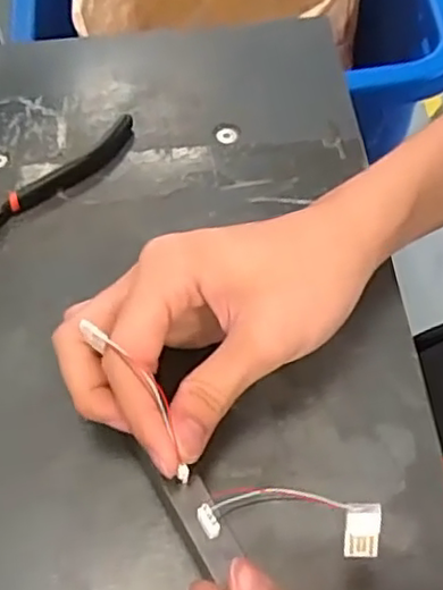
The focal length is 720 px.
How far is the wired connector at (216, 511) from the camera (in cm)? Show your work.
Edges: (198, 506), (382, 530)
True span ≈ 6.6 cm
Span in the image = √((382 − 198)² + (530 − 506)²) = 186 px
Depth = focal length × true span ÷ span in the image = 720 × 6.6 ÷ 186 = 25.5 cm
